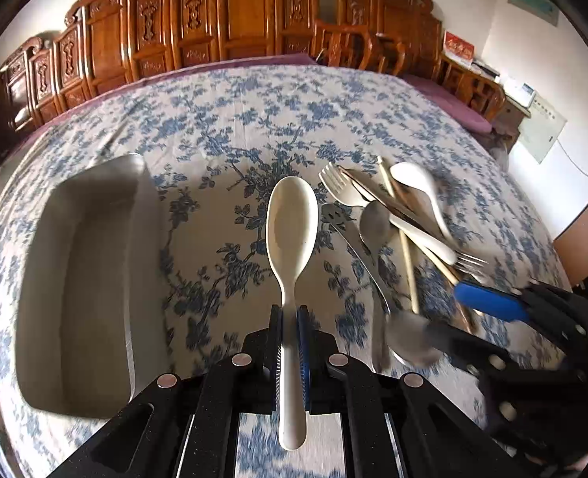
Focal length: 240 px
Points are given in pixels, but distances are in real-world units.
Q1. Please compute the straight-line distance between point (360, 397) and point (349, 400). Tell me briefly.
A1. Close to 0.3 centimeters.

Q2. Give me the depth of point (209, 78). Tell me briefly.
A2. Estimated at 42.6 centimeters.

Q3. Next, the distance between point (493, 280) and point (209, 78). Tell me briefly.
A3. 60.8 centimeters or so.

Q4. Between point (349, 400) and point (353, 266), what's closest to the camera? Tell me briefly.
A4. Point (349, 400) sits closer.

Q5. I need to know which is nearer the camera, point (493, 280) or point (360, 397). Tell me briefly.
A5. Point (360, 397), by the look of it.

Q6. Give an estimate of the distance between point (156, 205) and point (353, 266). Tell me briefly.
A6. The distance is about 17.7 centimeters.

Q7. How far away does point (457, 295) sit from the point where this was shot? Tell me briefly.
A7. The depth is 13.8 centimeters.

